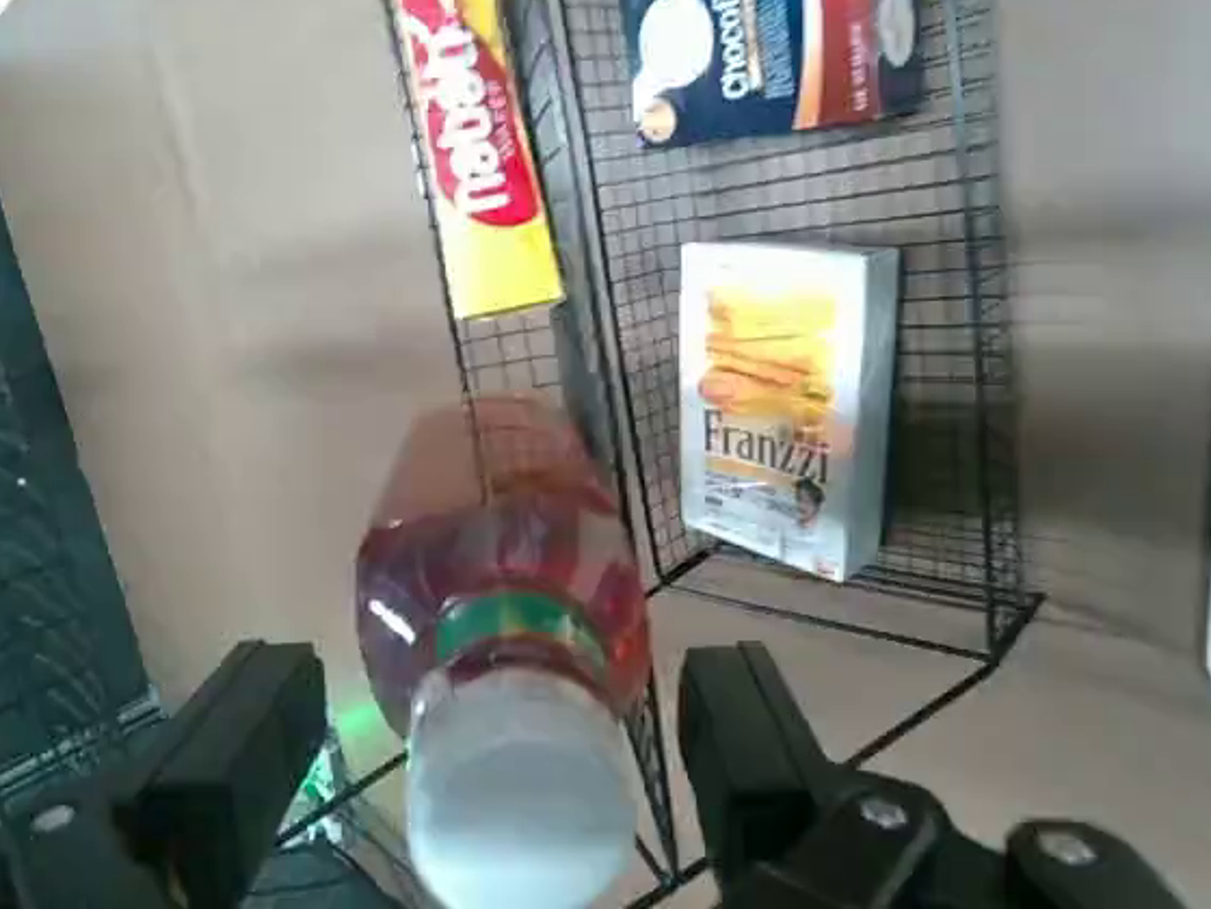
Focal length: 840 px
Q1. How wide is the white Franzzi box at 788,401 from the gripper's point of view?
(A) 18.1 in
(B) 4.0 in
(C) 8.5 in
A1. (B) 4.0 in

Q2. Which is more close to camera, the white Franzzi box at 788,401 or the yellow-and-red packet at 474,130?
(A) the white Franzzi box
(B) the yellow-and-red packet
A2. (B) the yellow-and-red packet

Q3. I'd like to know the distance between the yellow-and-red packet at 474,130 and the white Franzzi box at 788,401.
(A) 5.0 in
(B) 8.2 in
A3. (B) 8.2 in

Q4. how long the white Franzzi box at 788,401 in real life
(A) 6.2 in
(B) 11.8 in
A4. (A) 6.2 in

